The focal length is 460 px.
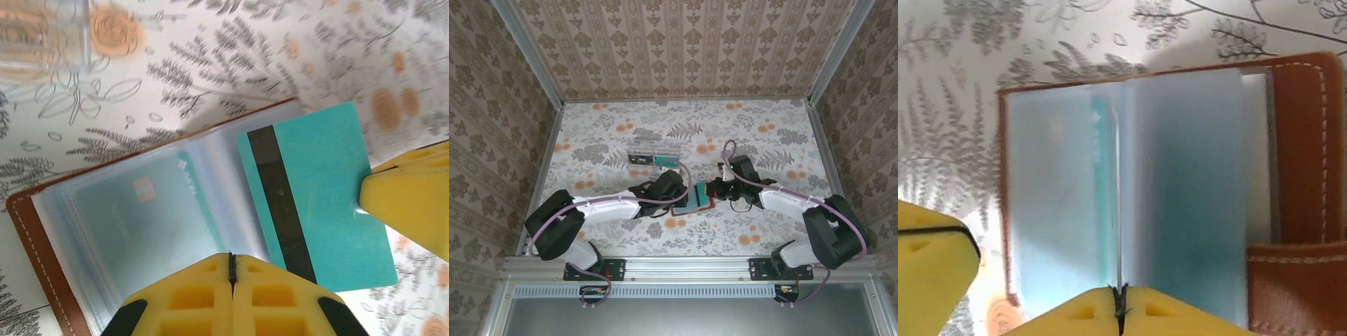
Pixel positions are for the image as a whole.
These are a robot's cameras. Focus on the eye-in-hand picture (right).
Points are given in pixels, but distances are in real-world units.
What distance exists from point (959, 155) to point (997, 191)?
0.137 feet

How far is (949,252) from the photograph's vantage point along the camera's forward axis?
0.14 metres

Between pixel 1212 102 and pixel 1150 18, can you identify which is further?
pixel 1150 18

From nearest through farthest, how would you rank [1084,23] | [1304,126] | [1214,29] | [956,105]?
[1304,126] → [1214,29] → [1084,23] → [956,105]

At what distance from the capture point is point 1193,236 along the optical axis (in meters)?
0.12

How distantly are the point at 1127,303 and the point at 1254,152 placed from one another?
0.05 metres

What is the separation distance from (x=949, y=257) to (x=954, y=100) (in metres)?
0.15

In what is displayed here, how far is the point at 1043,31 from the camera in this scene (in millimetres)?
197

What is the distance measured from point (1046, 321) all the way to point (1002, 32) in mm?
175

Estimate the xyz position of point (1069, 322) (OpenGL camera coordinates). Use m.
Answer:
(-0.009, -0.025, -0.077)

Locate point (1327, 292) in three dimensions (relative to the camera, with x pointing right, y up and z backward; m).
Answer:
(0.047, -0.028, -0.107)

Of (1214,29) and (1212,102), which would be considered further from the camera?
(1214,29)

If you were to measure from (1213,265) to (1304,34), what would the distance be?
66 millimetres

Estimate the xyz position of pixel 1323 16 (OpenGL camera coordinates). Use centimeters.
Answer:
(5.3, 4.0, -11.8)

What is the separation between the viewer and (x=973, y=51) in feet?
0.78

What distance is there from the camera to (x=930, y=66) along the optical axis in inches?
10.81

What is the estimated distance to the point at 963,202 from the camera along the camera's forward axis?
0.854 ft

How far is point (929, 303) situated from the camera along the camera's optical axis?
0.13 metres

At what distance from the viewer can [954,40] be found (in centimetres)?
25.2

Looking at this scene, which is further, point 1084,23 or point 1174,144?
point 1084,23

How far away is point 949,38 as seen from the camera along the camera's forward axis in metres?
0.26

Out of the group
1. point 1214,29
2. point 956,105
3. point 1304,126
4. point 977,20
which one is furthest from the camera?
point 956,105
